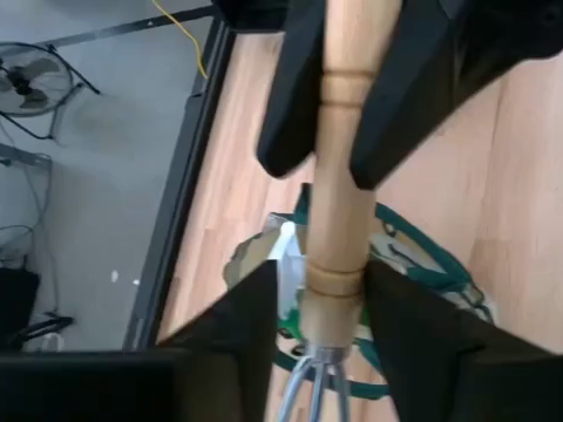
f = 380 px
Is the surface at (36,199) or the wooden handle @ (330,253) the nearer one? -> The wooden handle @ (330,253)
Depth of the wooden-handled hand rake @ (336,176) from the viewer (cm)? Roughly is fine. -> 9 cm
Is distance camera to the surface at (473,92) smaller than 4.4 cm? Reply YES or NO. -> NO
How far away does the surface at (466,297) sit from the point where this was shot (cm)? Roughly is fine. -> 24 cm
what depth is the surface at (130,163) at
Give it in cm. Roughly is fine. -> 202 cm
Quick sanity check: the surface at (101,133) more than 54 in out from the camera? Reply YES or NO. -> YES
